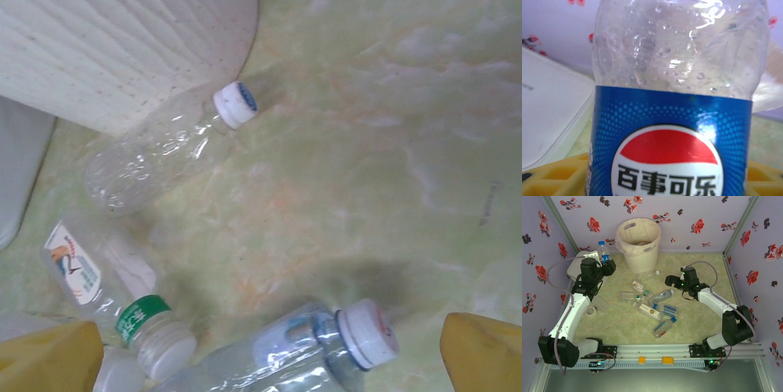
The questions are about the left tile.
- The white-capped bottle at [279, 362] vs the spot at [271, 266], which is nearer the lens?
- The white-capped bottle at [279, 362]
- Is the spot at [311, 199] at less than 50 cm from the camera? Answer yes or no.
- Yes
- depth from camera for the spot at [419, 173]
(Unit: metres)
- Approx. 0.211 m
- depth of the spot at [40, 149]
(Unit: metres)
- Approx. 0.458 m
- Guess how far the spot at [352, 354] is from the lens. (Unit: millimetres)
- Approx. 166 mm
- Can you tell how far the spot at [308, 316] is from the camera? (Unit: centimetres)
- Approx. 17.8 cm
